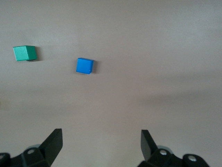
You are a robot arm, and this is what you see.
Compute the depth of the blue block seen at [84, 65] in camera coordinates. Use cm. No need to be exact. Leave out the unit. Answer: 47
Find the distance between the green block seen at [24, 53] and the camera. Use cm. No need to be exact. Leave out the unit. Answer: 47
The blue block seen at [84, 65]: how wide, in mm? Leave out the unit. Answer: 55
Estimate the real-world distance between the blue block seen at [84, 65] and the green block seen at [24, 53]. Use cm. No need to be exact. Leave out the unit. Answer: 21
